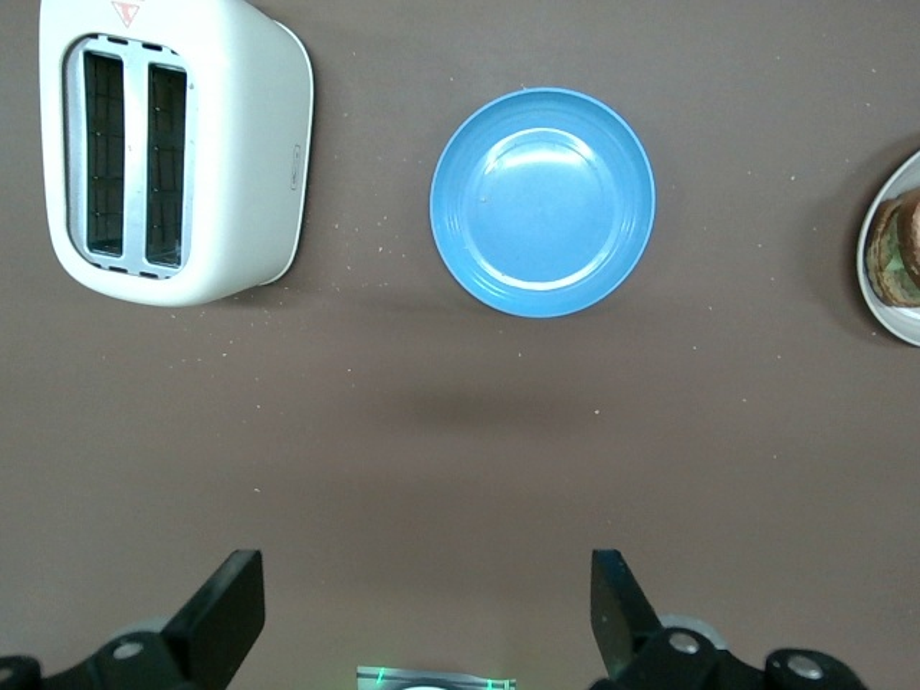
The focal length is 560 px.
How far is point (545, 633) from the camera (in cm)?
65.2
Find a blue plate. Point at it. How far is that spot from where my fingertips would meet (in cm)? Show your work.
Where the fingertips would meet: pixel (430, 562), depth: about 16.4 cm
Blue plate: pixel (544, 183), depth: about 50.5 cm
Forward = object depth - fingertip depth = 50.5 - 16.4 = 34.1 cm
Right of the fingertips: about 8.2 cm
Down from the fingertips: about -21.5 cm
Total distance = sqrt(forward^2 + right^2 + down^2) = sqrt(34.1^2 + 8.2^2 + (-21.5)^2) = 41.1 cm
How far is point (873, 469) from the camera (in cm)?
57.4
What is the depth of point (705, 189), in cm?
50.5
